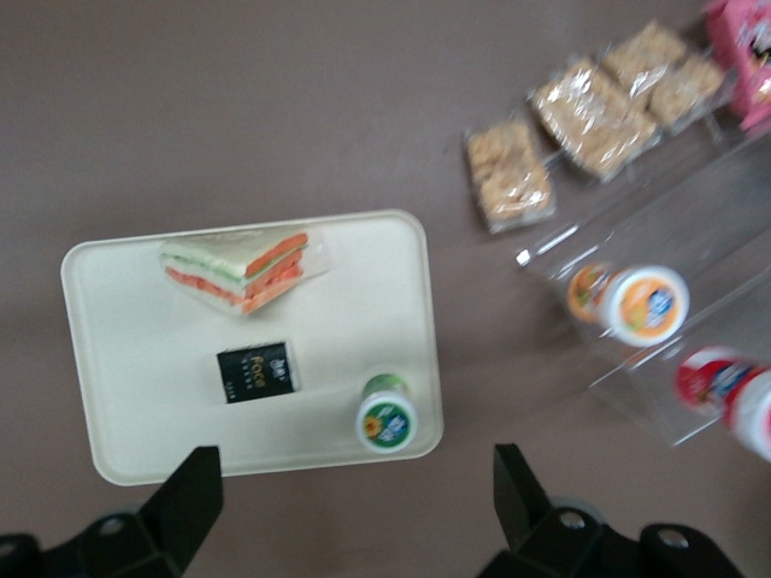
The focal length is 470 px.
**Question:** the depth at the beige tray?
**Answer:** Approximately 50.2 cm.

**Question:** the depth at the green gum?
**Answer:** Approximately 41.7 cm.

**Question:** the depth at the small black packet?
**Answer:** Approximately 47.5 cm.

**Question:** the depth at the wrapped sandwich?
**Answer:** Approximately 39.1 cm.

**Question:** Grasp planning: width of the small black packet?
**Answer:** Approximately 7.1 cm.

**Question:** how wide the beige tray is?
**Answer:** Approximately 27.2 cm.

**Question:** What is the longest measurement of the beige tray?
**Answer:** Approximately 39.0 cm.

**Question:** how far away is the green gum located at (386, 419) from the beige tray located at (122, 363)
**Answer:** Approximately 30.3 cm.

